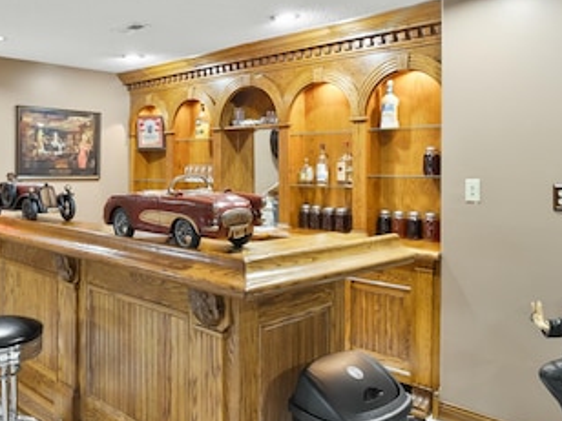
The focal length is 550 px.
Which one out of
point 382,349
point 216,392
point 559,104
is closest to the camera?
point 216,392

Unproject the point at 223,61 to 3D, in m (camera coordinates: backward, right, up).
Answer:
(-4.62, -0.51, 1.29)

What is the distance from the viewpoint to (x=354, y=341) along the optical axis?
12.7 feet

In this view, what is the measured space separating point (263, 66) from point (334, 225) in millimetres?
1403

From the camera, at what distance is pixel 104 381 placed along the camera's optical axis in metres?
2.51

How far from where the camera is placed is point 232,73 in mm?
4634

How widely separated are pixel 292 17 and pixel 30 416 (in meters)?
2.92

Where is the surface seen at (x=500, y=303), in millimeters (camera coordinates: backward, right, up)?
(-3107, 1118, -479)

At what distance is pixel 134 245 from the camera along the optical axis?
84.0 inches

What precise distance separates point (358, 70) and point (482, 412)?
2229 mm

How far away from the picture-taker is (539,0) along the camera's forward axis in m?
2.91

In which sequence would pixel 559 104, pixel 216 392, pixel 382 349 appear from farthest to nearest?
pixel 382 349, pixel 559 104, pixel 216 392

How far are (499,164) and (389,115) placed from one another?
0.98 meters

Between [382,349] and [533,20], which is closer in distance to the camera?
[533,20]

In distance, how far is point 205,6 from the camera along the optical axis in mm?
3243

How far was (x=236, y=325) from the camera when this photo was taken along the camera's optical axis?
191 centimetres

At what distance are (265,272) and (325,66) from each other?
2565 millimetres

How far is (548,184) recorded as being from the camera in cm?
294

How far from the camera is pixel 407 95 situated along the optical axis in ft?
13.0

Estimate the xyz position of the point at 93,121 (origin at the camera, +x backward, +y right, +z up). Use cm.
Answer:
(-521, -188, 90)

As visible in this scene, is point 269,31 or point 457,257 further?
point 269,31

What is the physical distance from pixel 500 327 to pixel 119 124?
398cm
